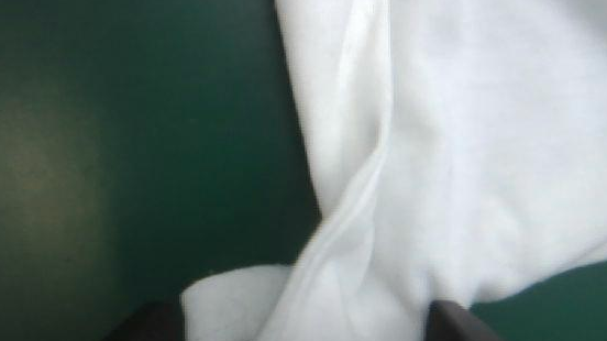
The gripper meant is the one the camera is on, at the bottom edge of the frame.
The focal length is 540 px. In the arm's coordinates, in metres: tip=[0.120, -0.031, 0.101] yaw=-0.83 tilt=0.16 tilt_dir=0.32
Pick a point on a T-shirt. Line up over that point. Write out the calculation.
T-shirt: pixel (315, 336)
Spot straight below the gripper: (307, 340)
Offset right in the picture ~ 0.002 m
Offset up in the picture ~ 0.004 m
Picture right, in the arm's axes = (cos(yaw), sin(yaw)) = (cos(-0.83), sin(-0.83)) = (0.675, -0.738)
Picture up, in the arm's axes = (-sin(yaw), cos(yaw)) = (0.738, 0.675)
Move = offset right * picture right + offset up * picture up = 0.002 * (0.675, -0.738) + 0.004 * (0.738, 0.675) = (0.004, 0.001) m
New position = tip + move = (0.120, -0.031) + (0.004, 0.001) = (0.124, -0.030) m
Distance to move = sqrt(0.004**2 + 0.001**2) = 0.004 m
Lined up before the move (within 0.02 m)? 0.004 < 0.02, so yes
